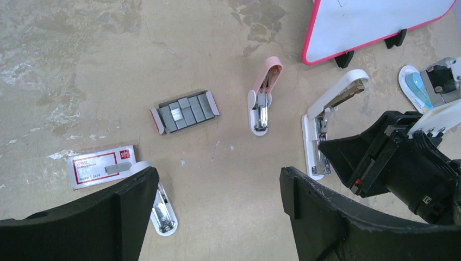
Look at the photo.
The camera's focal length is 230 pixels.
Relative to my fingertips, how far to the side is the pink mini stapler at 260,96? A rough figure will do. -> 4 centimetres to the right
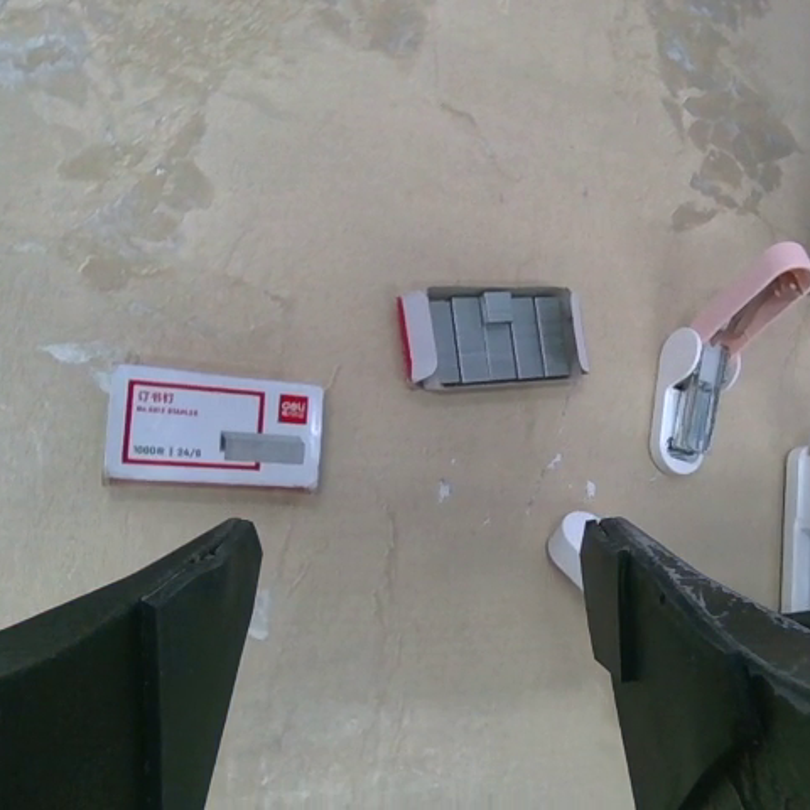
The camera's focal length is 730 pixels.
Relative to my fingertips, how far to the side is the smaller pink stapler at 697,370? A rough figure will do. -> 11 centimetres to the right
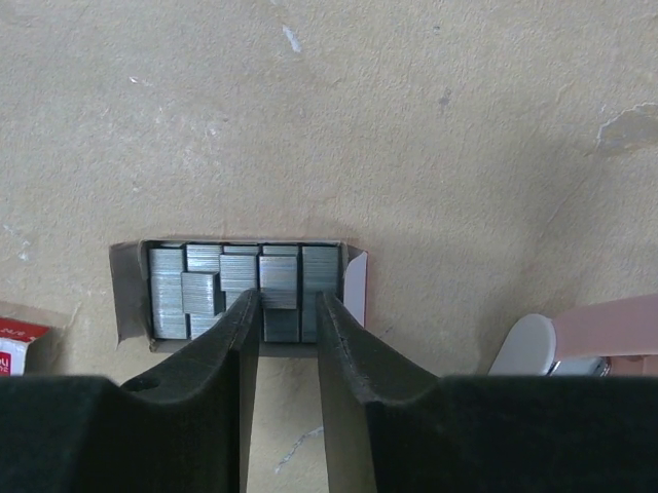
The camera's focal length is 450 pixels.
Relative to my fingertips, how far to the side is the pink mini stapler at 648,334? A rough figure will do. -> 9 centimetres to the right
